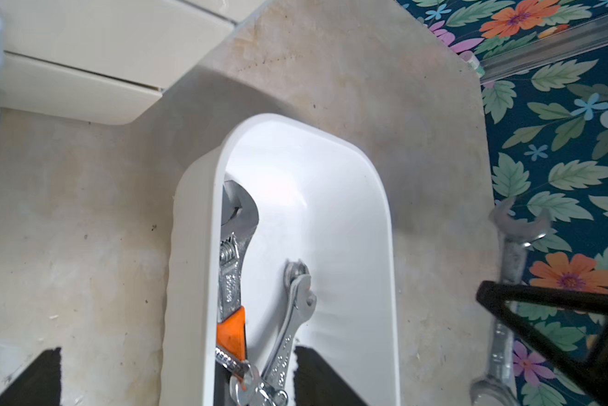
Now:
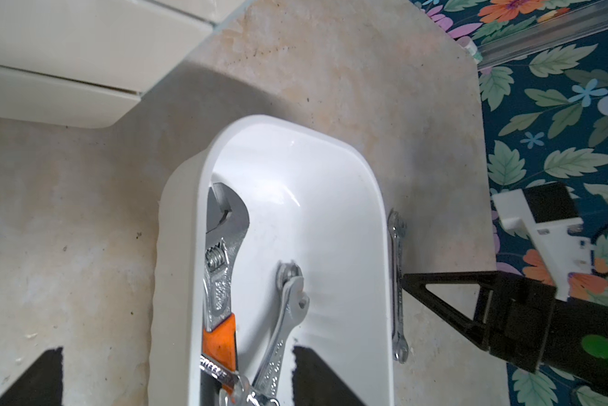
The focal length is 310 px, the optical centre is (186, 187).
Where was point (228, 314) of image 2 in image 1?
[238, 307]
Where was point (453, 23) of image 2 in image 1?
[455, 38]
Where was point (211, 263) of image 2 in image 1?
[222, 256]
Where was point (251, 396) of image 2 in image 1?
[260, 387]
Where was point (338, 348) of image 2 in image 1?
[345, 344]
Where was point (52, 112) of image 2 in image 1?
[80, 107]
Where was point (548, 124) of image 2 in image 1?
[551, 136]
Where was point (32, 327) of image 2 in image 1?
[54, 309]
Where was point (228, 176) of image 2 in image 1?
[238, 175]
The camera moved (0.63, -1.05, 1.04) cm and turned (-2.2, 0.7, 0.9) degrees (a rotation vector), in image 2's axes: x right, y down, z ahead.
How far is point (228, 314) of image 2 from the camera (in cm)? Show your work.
Match in image 1: (238, 307)
Lens distortion: small, but non-square pixels can throw off triangulation
Depth ≈ 19.9 cm
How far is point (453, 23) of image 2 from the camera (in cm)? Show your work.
Match in image 1: (455, 38)
Lens distortion: small, but non-square pixels can throw off triangulation
Depth ≈ 52.9 cm
